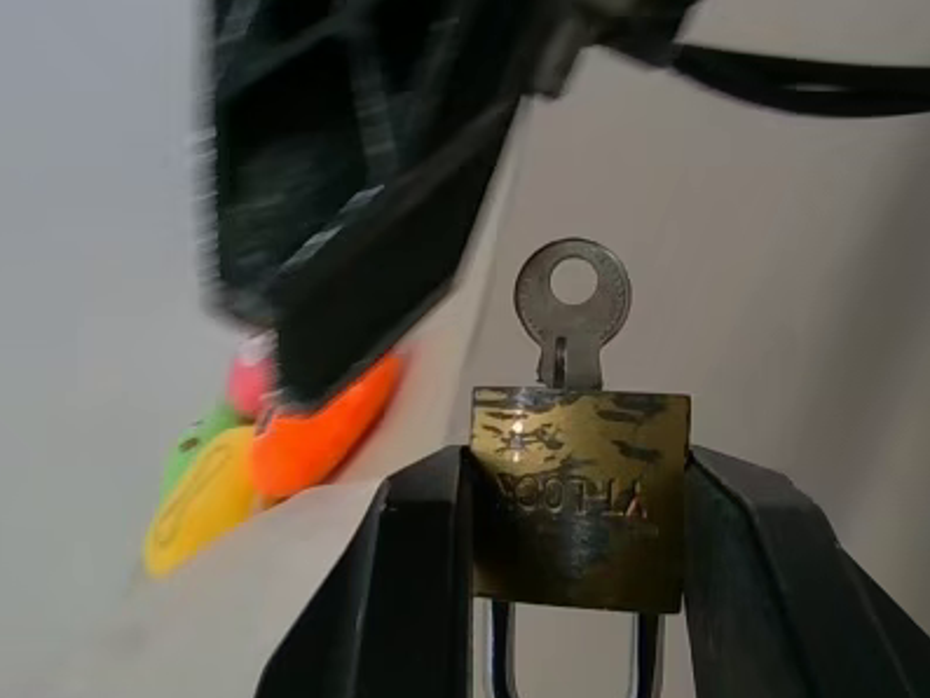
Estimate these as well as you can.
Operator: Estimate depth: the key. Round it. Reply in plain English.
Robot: The key lies at roughly 10cm from the camera.
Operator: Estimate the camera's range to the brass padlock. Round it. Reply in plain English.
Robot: The brass padlock appears at a camera distance of 9cm.
